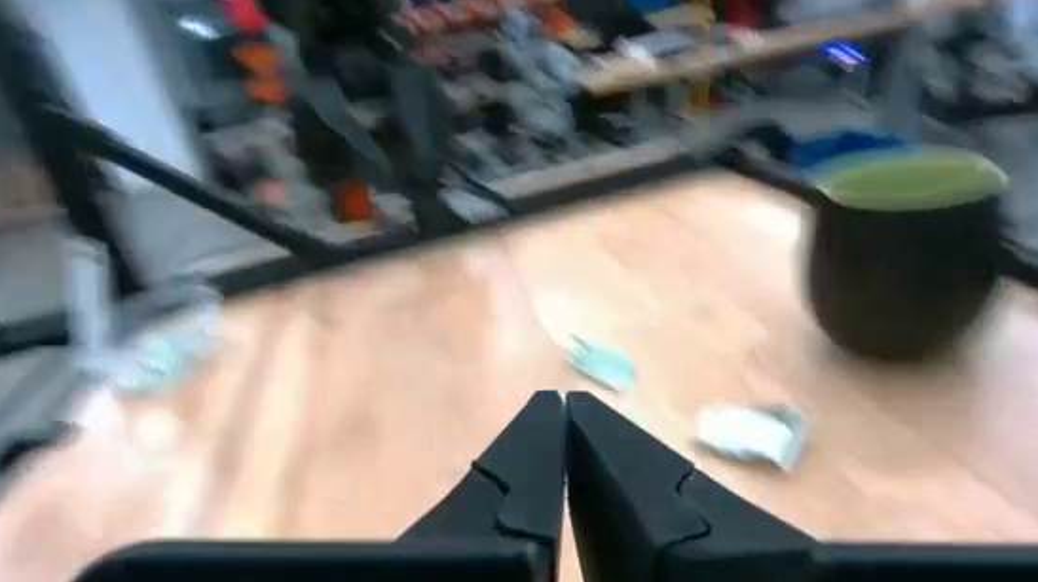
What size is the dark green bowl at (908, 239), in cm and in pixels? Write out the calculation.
Actual span ~ 12.5 cm
Opposite edges: (897, 359), (912, 149)
Apparent span = sqrt((912 - 897)**2 + (359 - 149)**2) = 211 px
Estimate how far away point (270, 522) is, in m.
0.352
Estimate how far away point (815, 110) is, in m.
3.421
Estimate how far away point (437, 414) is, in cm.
41.7
